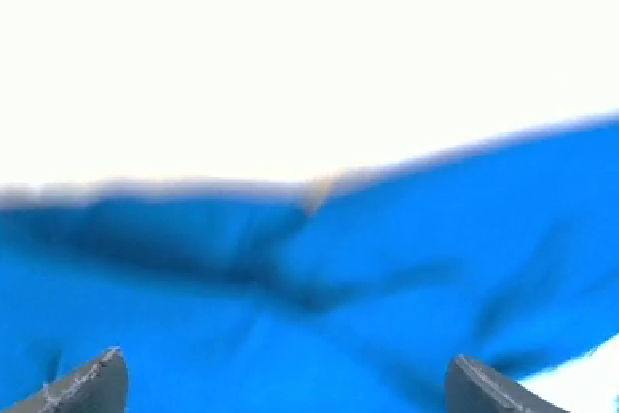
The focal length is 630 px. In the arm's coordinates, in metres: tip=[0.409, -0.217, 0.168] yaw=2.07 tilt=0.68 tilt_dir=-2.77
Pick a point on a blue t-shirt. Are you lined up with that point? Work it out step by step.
Blue t-shirt: pixel (273, 318)
Going straight down, the gripper lands at: (259, 263)
Error right in the picture: about 0.007 m
Error up in the picture: about -0.027 m
Picture right, in the arm's axes = (cos(yaw), sin(yaw)) = (cos(2.07), sin(2.07)) = (-0.479, 0.878)
Picture up, in the arm's axes = (-sin(yaw), cos(yaw)) = (-0.878, -0.479)
Move = error right * picture right + error up * picture up = 0.007 * (-0.479, 0.878) + (-0.027) * (-0.878, -0.479) = (0.020, 0.019) m
Goal = tip + move = (0.409, -0.217) + (0.020, 0.019) = (0.429, -0.198) m
Length of the move = sqrt(0.020^2 + 0.019^2) = 0.028 m
Lined up (within 0.02 m)? 0.028 >= 0.02, so no
